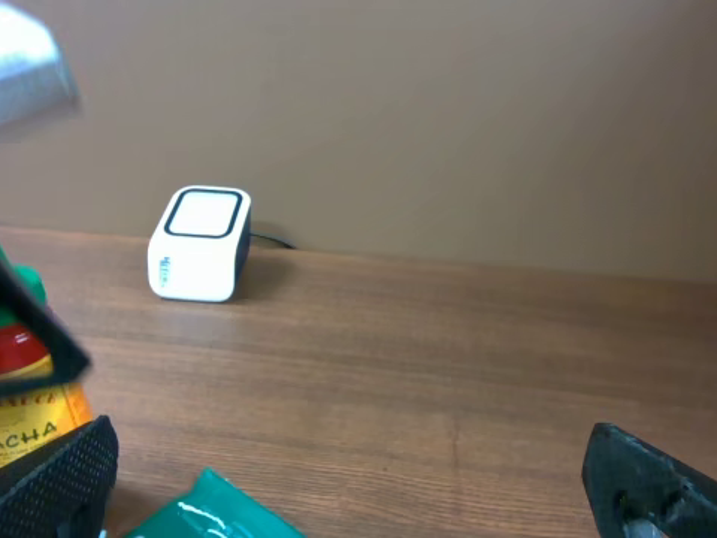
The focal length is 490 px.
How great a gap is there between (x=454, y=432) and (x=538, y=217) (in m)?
0.35

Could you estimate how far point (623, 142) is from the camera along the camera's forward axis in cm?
56.8

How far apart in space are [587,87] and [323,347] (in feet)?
1.35

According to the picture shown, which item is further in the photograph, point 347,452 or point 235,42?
point 235,42

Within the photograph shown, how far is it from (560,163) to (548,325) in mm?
203

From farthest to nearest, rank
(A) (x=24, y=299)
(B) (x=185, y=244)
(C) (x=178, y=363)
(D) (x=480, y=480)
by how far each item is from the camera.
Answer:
(B) (x=185, y=244)
(C) (x=178, y=363)
(D) (x=480, y=480)
(A) (x=24, y=299)

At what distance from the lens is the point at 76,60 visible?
55.4 centimetres

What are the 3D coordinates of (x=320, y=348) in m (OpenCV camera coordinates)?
(-0.035, 0.073, 0.444)

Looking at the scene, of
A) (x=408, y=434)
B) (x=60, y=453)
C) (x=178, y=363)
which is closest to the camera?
(x=60, y=453)

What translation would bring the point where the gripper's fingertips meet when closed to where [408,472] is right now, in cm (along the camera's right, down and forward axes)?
(3.5, 10.1, 22.8)

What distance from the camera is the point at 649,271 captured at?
638 mm

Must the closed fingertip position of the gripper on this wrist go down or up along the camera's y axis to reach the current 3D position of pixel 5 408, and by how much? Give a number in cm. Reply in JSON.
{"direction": "down", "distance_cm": 2.8}

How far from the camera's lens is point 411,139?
578mm

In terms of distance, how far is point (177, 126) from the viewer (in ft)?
1.91

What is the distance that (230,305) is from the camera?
0.50 m

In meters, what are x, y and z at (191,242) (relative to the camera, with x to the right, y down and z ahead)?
(-0.169, -0.027, 0.488)

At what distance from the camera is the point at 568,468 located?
1.104ft

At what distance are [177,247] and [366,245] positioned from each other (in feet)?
0.82

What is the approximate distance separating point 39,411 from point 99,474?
168 mm

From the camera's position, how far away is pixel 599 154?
57.5 cm

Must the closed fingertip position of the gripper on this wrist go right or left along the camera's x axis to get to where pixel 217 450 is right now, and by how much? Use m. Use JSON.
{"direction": "left", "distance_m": 0.094}

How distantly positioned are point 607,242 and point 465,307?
233mm

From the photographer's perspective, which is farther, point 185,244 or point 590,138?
point 590,138

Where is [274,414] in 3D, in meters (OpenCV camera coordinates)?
(-0.063, 0.109, 0.362)

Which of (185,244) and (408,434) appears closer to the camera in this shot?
(408,434)

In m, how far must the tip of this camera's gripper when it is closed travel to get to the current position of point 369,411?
0.29

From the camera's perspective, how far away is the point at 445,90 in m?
0.55
